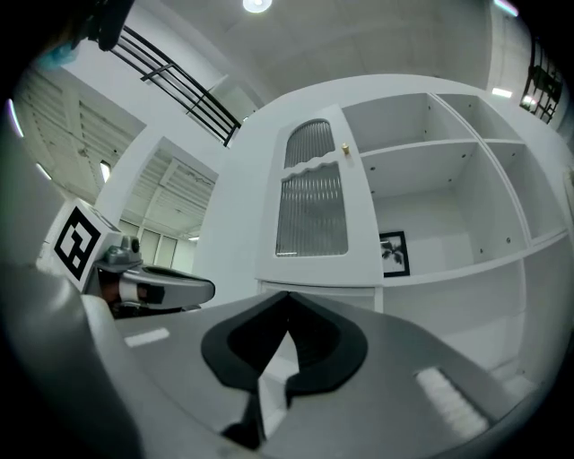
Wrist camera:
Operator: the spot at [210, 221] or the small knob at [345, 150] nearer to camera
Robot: the small knob at [345, 150]
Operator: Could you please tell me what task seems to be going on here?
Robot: A gripper seems to be working near a white cabinet, perhaps to open or close its door, though the exact task isn't certain.
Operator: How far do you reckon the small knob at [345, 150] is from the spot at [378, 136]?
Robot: 40 cm
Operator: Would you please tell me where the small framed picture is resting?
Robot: The framed picture is on a shelf inside the white cabinet.
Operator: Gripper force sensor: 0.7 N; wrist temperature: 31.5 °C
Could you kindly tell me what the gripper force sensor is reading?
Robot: The gripper force sensor is reading 0.7 N.
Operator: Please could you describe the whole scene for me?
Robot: A wide-angle camera looks past a gripper with dark jaws towards a large white shelving unit in a bright indoor space. Another device with a black-and-white square marker is on the left, and black railings are visible higher up.
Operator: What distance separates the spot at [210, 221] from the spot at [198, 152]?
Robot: 83 cm
